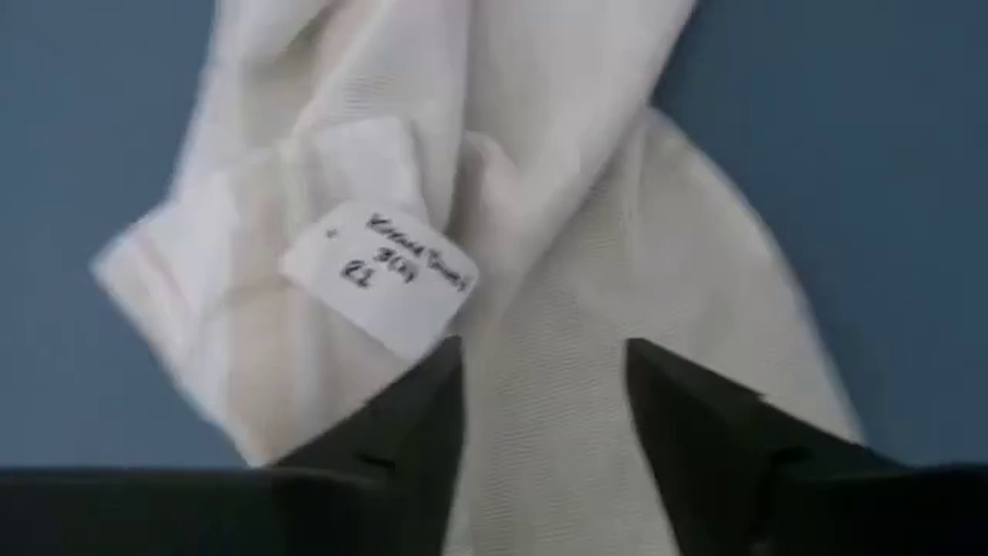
How far to go forward till I'm level with the small white label, in cm?
Answer: roughly 3.5 centimetres
What left-right shift would put the TCP in line with the small white label, in cm?
Answer: left: 4.3 centimetres
